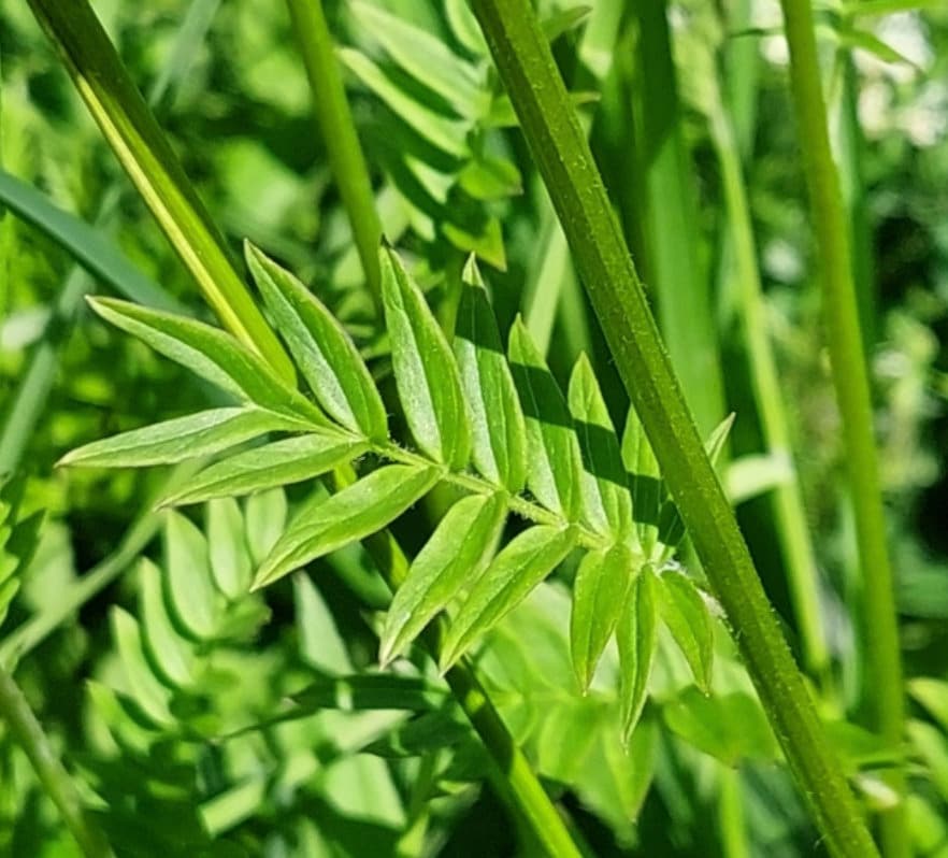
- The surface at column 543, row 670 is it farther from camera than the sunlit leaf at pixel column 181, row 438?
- Yes.
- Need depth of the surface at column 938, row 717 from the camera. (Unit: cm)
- Approximately 40.0 cm.
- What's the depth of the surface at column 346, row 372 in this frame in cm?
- Approximately 29.9 cm.
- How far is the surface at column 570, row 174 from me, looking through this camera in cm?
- Approximately 25.5 cm.
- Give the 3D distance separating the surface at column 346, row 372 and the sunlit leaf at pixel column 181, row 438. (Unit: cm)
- Approximately 2.4 cm.
